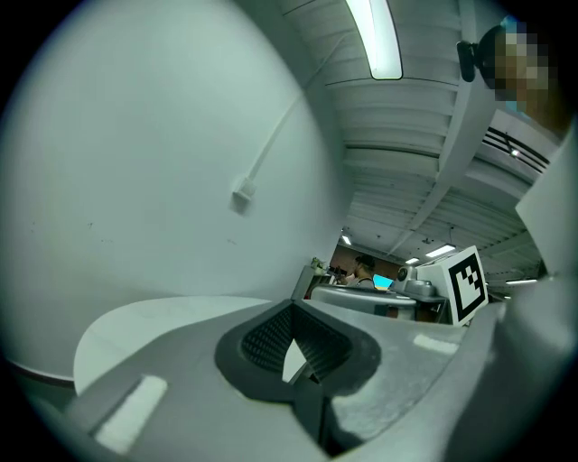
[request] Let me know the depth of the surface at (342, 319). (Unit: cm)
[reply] The camera is 7.5 centimetres from the surface at (342, 319).
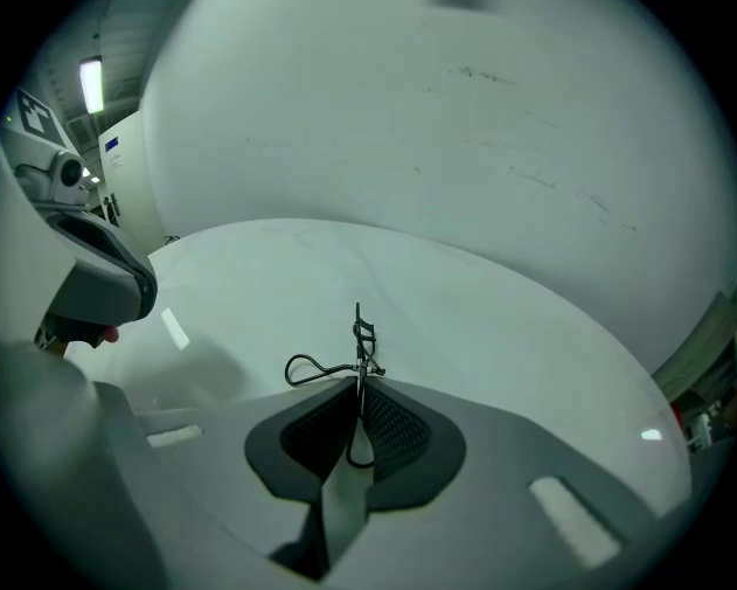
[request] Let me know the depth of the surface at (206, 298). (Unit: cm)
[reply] The camera is 16.8 centimetres from the surface at (206, 298).
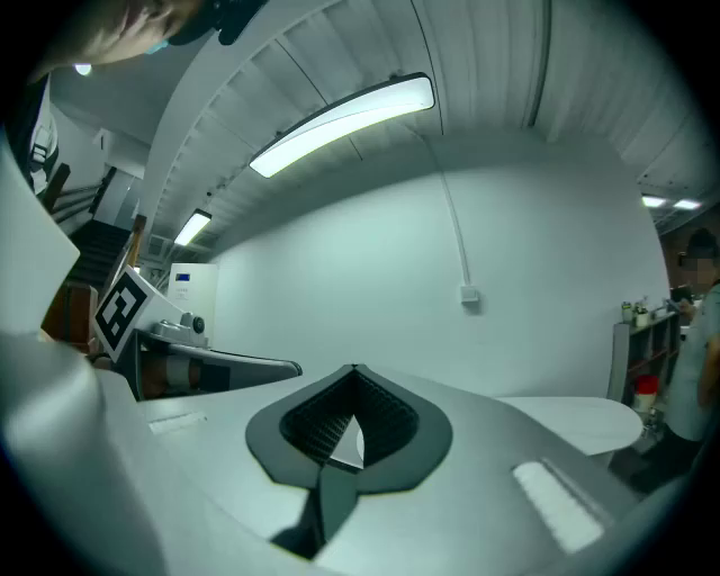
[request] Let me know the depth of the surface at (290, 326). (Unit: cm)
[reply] The camera is 132.4 centimetres from the surface at (290, 326).
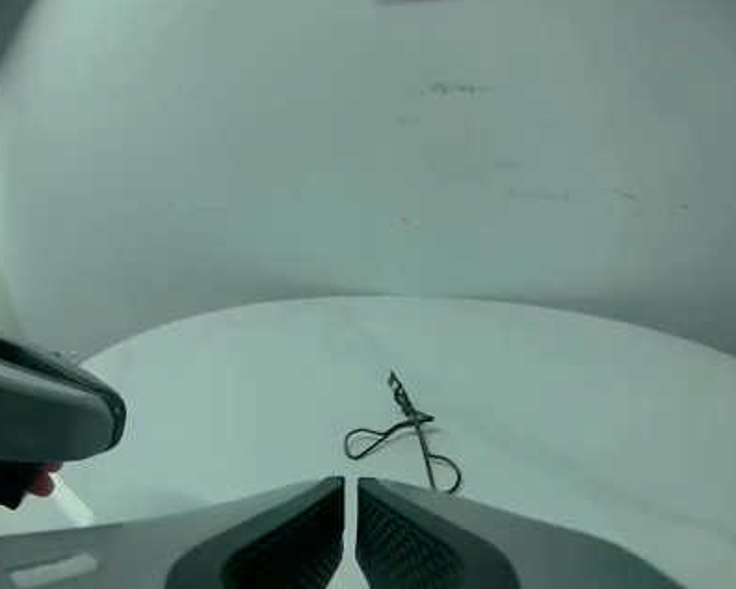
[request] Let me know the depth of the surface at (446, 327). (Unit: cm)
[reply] The camera is 35.2 centimetres from the surface at (446, 327).
